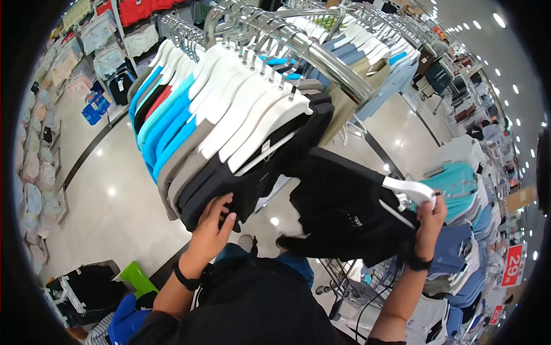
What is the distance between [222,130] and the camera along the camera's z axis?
26.8 centimetres

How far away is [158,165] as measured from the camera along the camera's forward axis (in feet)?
0.884

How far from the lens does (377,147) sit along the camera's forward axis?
1.875 m

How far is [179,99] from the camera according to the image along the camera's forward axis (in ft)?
0.883

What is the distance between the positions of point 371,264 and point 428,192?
48.1 cm

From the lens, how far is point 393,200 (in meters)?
0.340

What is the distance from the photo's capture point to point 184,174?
261mm

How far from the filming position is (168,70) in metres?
0.370

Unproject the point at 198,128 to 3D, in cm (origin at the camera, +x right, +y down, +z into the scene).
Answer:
(-14.1, -7.2, 26.7)

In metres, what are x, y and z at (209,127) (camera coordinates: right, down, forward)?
(-0.121, -0.072, 0.268)

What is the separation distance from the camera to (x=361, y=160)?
1.801 meters

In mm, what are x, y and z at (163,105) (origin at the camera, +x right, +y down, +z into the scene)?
(-226, -125, 261)

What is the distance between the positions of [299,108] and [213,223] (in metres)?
0.253

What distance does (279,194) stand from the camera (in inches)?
58.22
